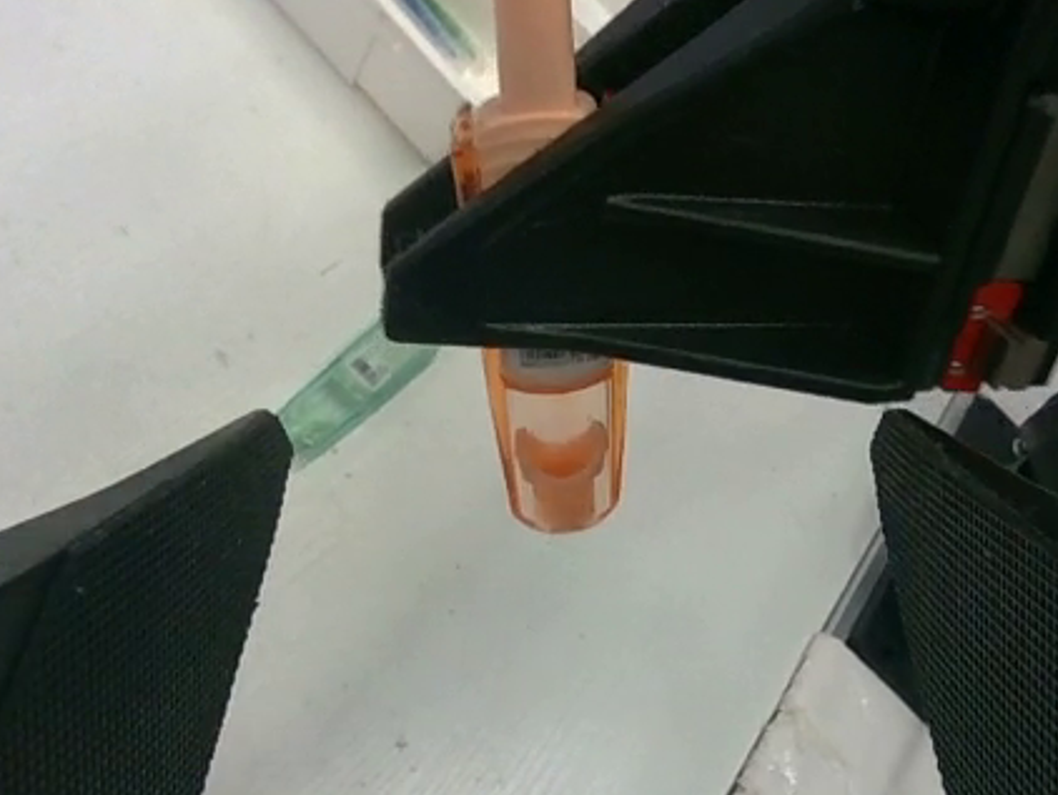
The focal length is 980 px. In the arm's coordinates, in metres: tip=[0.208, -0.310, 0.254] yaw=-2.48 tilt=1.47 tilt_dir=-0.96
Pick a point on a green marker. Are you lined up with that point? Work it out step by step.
Green marker: at (344, 397)
Where the gripper would land if lowered vertically: (271, 764)
Offset right in the image ~ 0.001 m
Offset up in the image ~ 0.133 m
Image right, in the arm's axes = (cos(yaw), sin(yaw)) = (cos(-2.48), sin(-2.48)) = (-0.789, -0.614)
Image up, in the arm's axes = (-sin(yaw), cos(yaw)) = (0.614, -0.789)
Move = offset right * image right + offset up * image up = 0.001 * (-0.789, -0.614) + 0.133 * (0.614, -0.789) = (0.081, -0.106) m
Target = tip + move = (0.208, -0.310) + (0.081, -0.106) = (0.289, -0.416) m
Distance to move = sqrt(0.081**2 + (-0.106)**2) = 0.133 m
Lined up (within 0.02 m)? 0.133 >= 0.02, so no
